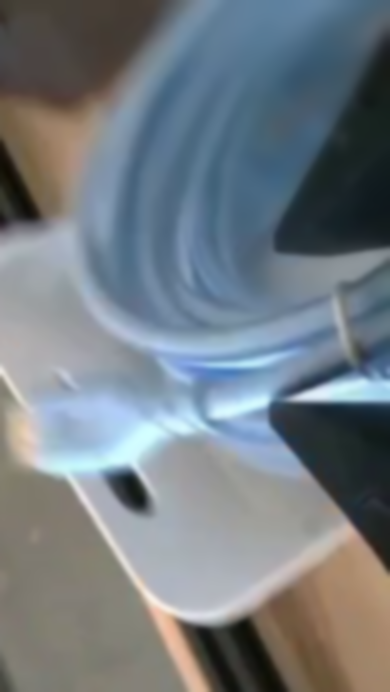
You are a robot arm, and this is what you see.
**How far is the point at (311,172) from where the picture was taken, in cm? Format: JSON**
{"value_cm": 9.0}

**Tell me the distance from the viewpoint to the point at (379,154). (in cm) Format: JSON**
{"value_cm": 7.0}

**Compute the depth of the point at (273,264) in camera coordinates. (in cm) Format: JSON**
{"value_cm": 17.9}

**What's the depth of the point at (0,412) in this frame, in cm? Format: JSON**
{"value_cm": 144.4}

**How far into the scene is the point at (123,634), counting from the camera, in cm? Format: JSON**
{"value_cm": 127.2}

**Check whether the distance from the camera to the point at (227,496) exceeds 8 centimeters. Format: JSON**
{"value": true}

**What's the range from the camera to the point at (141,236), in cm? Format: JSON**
{"value_cm": 17.3}

